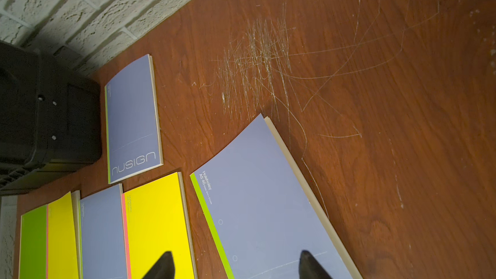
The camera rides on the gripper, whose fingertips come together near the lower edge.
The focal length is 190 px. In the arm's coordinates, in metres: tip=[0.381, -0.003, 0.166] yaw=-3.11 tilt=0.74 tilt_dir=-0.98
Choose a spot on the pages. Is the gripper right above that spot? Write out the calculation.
Pages: pixel (269, 210)
Spot straight below the gripper: (296, 217)
Gap right in the image: about -0.032 m
Gap up in the image: about 0.006 m
Image right, in the arm's axes = (cos(yaw), sin(yaw)) = (cos(-3.11), sin(-3.11)) = (-1.000, -0.032)
Image up, in the arm's axes = (-sin(yaw), cos(yaw)) = (0.032, -1.000)
Move = gap right * image right + gap up * image up = -0.032 * (-1.000, -0.032) + 0.006 * (0.032, -1.000) = (0.032, -0.005) m
Target = tip + move = (0.381, -0.003) + (0.032, -0.005) = (0.413, -0.008) m
Distance to move = sqrt(0.032^2 + (-0.005)^2) = 0.032 m
Lined up (within 0.02 m)? 0.032 >= 0.02, so no
